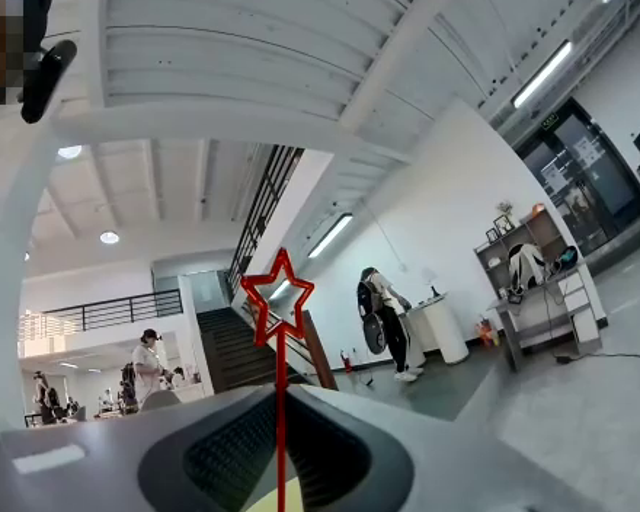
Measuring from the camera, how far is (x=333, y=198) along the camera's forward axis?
3.232 m

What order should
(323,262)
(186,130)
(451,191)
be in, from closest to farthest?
(186,130) < (451,191) < (323,262)

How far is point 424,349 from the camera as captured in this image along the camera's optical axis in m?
2.810

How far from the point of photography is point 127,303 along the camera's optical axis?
4.849 meters

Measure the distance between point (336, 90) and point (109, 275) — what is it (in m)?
7.577

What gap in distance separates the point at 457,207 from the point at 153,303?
7383mm

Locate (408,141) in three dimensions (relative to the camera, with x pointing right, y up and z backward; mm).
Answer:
(1158, 1470, -2687)

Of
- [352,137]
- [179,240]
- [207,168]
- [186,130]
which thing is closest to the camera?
[186,130]

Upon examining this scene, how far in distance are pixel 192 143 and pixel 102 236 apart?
3.552m

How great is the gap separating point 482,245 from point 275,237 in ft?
8.851

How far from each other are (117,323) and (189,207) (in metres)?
4.402

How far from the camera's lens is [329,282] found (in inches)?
175.32

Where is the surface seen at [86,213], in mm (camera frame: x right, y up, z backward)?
(-6858, 1512, -4386)

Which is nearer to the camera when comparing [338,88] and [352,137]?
[338,88]

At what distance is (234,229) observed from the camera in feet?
25.662

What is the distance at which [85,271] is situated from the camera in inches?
177.90

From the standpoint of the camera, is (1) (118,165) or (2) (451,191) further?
(1) (118,165)

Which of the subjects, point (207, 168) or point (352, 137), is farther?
point (207, 168)

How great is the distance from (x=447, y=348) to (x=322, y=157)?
2.417 meters

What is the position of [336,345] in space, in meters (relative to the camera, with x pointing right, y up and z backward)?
(0.384, -1.857, -4.397)

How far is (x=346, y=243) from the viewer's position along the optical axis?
395.8cm

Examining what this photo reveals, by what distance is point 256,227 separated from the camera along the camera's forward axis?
4398 mm

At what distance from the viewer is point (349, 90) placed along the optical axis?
1.786 meters
